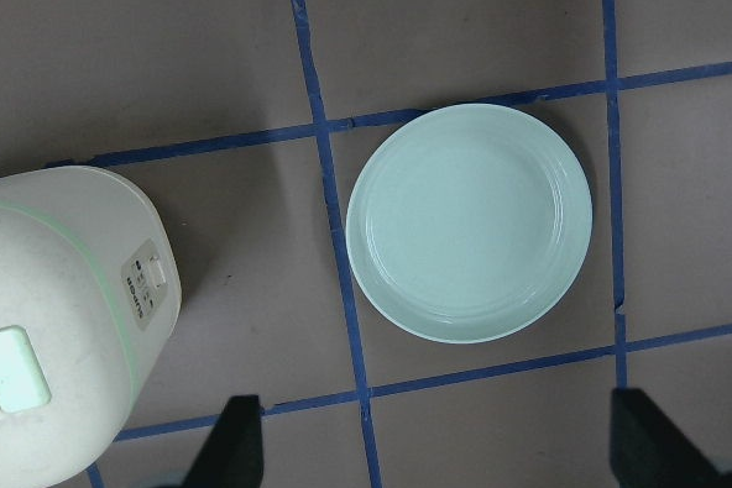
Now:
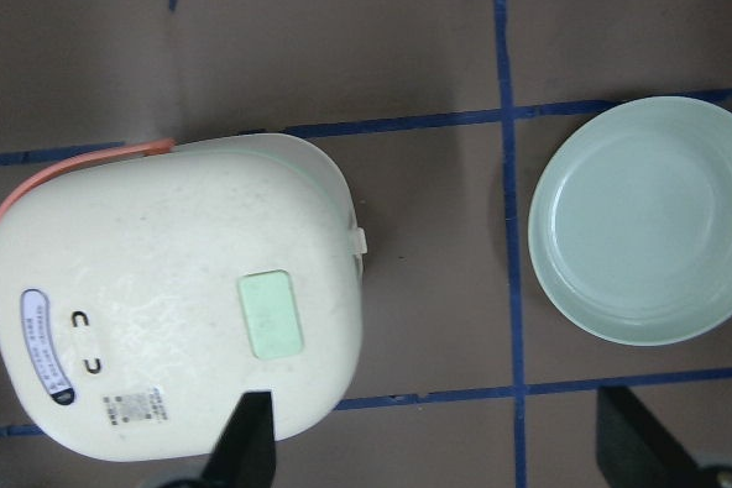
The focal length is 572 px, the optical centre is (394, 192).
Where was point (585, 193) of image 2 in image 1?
[403, 201]
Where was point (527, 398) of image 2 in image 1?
[372, 400]
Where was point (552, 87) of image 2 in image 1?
[361, 98]
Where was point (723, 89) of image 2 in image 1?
[532, 91]
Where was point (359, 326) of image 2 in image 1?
[122, 368]
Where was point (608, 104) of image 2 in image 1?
[417, 113]
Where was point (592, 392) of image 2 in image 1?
[436, 389]
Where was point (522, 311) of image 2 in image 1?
[357, 319]
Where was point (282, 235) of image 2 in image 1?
[12, 290]
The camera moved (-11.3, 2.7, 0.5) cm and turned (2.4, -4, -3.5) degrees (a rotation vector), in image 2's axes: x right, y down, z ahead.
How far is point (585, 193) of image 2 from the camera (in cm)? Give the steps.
Match in image 1: (403, 201)
Lens distortion: small
With the camera's turn undone = (403, 201) rotated by (-2.4, 4, 3.5) degrees = (442, 227)
Disparity in x = 442 - 585 = -143 px
Pixels from centre = 442 - 394 = 48 px
Depth = (focal length * move right - pixels from centre * move ahead) / disparity = (572 * (-11.3) - 48 * 0.5) / (-143) = (-6463.6 - 24) / (-143) = -6487.6 / (-143) = 45.4 cm
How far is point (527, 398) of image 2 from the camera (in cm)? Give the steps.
Match in image 1: (372, 400)
Lens distortion: small
With the camera's turn undone = (372, 400) rotated by (-2.4, 4, 3.5) degrees = (398, 427)
Disparity in x = 398 - 527 = -129 px
Pixels from centre = 398 - 394 = 4 px
Depth = (focal length * move right - pixels from centre * move ahead) / disparity = (572 * (-11.3) - 4 * 0.5) / (-129) = (-6463.6 - 2) / (-129) = -6465.6 / (-129) = 50.1 cm
